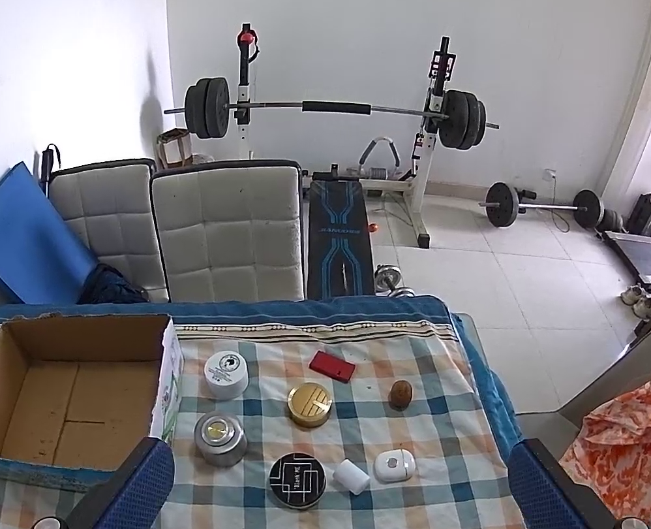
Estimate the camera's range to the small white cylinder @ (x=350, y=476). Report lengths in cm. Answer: 47.7 cm
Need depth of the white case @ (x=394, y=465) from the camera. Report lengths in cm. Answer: 49.4 cm
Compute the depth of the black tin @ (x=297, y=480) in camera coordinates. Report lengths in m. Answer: 0.467 m
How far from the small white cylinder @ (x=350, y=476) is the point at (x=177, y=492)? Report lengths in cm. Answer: 24.1 cm
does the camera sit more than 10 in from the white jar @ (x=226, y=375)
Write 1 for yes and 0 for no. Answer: 1
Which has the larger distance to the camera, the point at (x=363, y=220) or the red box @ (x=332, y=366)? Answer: the point at (x=363, y=220)
